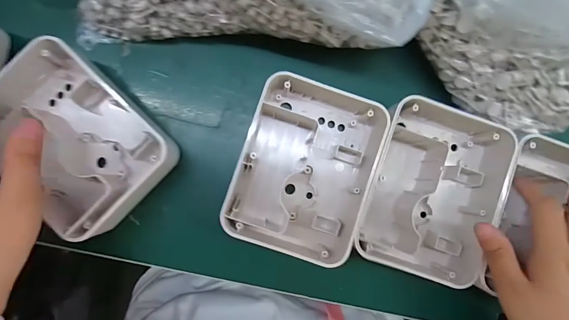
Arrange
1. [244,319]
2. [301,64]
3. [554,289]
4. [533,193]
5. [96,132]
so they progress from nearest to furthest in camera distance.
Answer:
[554,289]
[533,193]
[96,132]
[301,64]
[244,319]

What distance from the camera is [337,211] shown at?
0.28 metres

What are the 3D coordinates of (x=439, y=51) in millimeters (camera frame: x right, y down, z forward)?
(121, -85, 261)

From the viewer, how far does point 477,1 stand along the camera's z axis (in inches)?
8.60

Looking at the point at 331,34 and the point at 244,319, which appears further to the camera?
the point at 244,319

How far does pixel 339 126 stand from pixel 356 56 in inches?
2.71

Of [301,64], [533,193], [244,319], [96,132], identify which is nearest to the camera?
[533,193]

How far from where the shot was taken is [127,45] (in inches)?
11.19

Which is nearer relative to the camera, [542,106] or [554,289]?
[554,289]

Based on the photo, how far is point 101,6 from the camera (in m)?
0.25

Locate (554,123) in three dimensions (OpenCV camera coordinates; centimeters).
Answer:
(21.8, -2.9, 27.0)

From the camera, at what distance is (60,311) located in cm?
21.6

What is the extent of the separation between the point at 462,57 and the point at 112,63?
281 mm

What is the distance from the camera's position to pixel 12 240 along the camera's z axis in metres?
0.18

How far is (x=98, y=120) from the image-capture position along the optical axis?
276mm

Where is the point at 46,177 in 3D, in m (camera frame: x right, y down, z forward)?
(-0.178, 0.013, 0.250)

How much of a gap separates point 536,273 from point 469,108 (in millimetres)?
130

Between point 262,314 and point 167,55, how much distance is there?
0.879 ft

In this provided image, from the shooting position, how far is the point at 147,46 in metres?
0.29

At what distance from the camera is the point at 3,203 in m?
0.18

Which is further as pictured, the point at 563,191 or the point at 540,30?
the point at 563,191

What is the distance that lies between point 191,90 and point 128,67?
57mm

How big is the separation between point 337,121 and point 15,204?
22.7 cm
